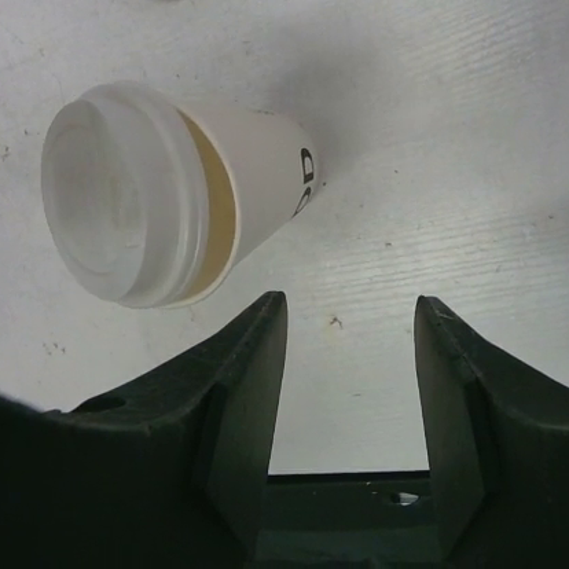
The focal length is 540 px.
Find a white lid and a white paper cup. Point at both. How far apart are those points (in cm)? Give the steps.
White lid: pixel (124, 191), depth ≈ 19.5 cm
White paper cup: pixel (164, 190), depth ≈ 18.7 cm
Gap across the image ≈ 1.7 cm
Depth gap = 19.5 − 18.7 = 0.8 cm
Total distance = √(gap across the image² + depth gap²) = √(1.7² + 0.8²) = 1.9 cm
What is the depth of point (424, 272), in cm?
30.1
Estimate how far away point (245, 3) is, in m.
0.292
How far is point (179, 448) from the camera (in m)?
0.061
